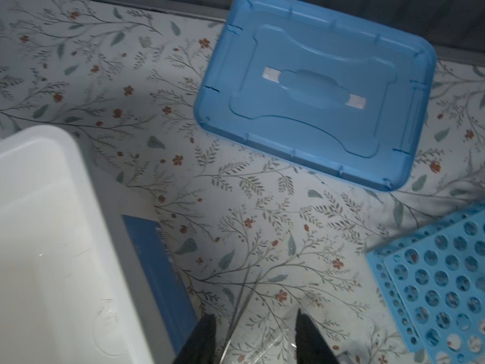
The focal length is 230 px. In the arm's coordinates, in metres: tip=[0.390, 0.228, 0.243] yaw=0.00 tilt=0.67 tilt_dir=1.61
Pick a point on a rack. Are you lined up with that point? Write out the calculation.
Rack: at (475, 279)
Spot straight below the gripper: (258, 269)
Offset right in the picture ≈ 0.250 m
Offset up in the picture ≈ -0.007 m
Picture right, in the arm's axes = (cos(yaw), sin(yaw)) = (cos(0.00), sin(0.00)) = (1.000, 0.000)
Picture up, in the arm's axes = (-sin(yaw), cos(yaw)) = (0.000, 1.000)
Move = offset right · picture right + offset up · picture up = 0.250 · (1.000, 0.000) + (-0.007) · (0.000, 1.000) = (0.250, -0.007) m
New position = tip + move = (0.390, 0.228) + (0.250, -0.007) = (0.640, 0.221) m
Distance to move = √(0.250² + (-0.007)²) = 0.250 m
Lined up (within 0.02 m)? 0.250 ≥ 0.02, so no
